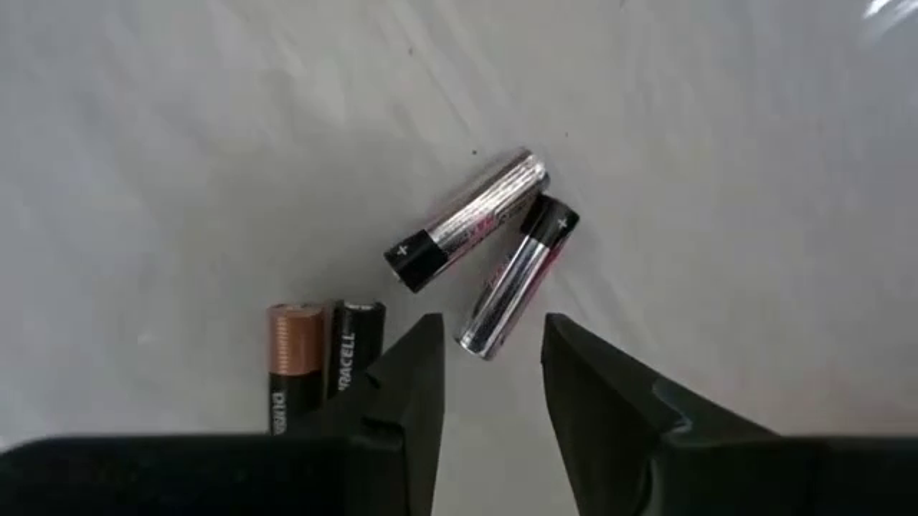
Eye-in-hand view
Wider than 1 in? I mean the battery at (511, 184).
No.
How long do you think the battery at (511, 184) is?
Maybe 5.1 cm.
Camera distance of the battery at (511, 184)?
12.9 cm or so.
